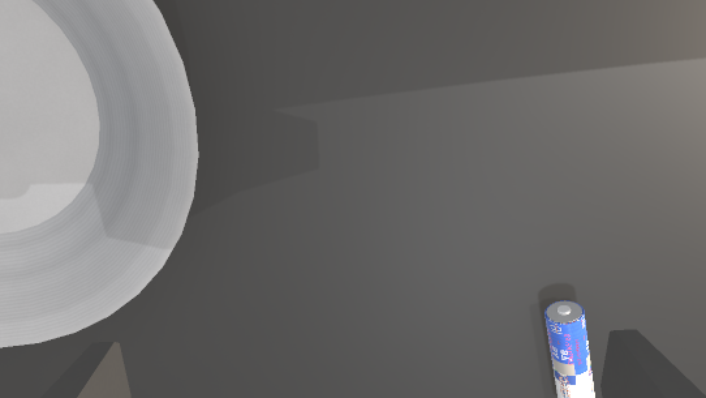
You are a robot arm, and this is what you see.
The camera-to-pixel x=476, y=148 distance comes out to 22.2 cm.
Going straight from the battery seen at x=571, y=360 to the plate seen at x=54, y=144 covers 20.2 cm.
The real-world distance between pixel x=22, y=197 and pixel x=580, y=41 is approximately 19.7 cm.
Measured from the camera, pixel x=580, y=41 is 20.6 cm away.
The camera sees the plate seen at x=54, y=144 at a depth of 21.7 cm.
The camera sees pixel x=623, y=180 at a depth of 22.7 cm.
